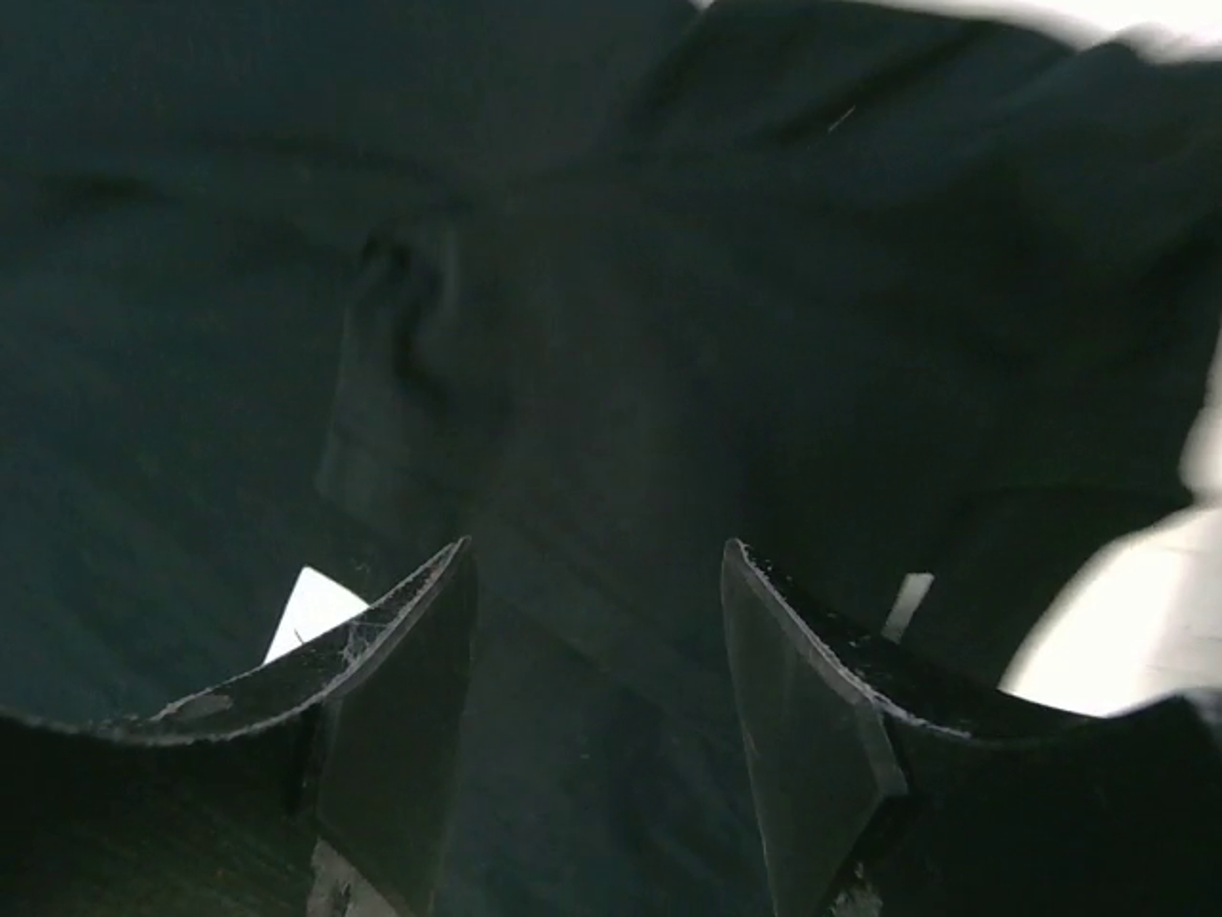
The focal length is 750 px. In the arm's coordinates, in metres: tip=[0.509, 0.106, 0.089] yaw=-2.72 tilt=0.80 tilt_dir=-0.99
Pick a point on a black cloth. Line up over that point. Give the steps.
Black cloth: at (659, 281)
Spot straight below the gripper: (639, 513)
Offset right in the image ~ 0.007 m
Offset up in the image ~ 0.066 m
Image right, in the arm's axes = (cos(yaw), sin(yaw)) = (cos(-2.72), sin(-2.72)) = (-0.912, -0.409)
Image up, in the arm's axes = (-sin(yaw), cos(yaw)) = (0.409, -0.912)
Move = offset right * image right + offset up * image up = 0.007 * (-0.912, -0.409) + 0.066 * (0.409, -0.912) = (0.021, -0.063) m
Target = tip + move = (0.509, 0.106) + (0.021, -0.063) = (0.530, 0.043) m
Distance to move = sqrt(0.021**2 + (-0.063)**2) = 0.066 m
Lined up before the move (within 0.02 m)? 0.066 >= 0.02, so no
